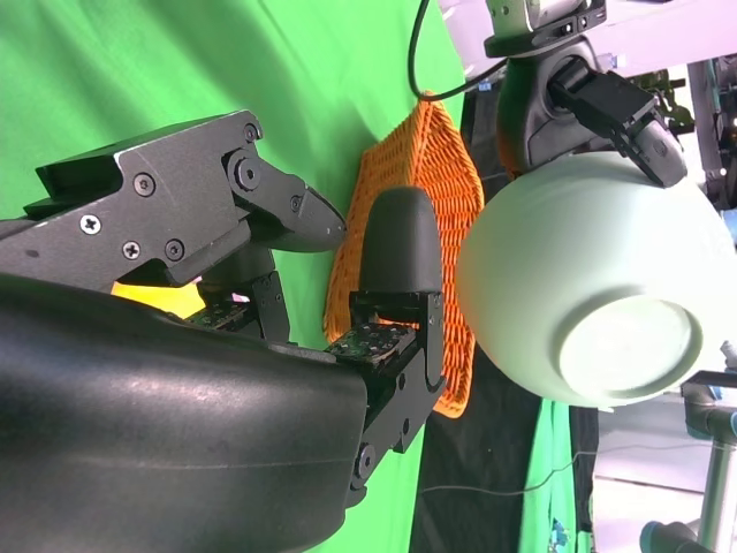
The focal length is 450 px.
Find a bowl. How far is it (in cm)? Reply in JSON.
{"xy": [587, 294], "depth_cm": 26.9}
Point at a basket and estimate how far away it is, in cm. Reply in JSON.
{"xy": [453, 190], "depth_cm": 55.0}
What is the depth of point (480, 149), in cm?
116.3
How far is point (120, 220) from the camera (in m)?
0.085
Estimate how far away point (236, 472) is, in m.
0.074
